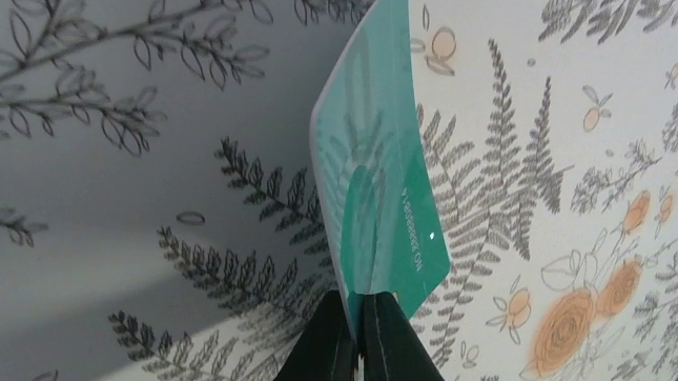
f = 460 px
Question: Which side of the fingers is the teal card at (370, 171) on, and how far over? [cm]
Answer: 0.2 cm to the right

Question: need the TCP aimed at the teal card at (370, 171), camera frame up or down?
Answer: Up

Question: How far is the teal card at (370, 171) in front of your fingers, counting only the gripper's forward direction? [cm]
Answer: Roughly 1.9 cm

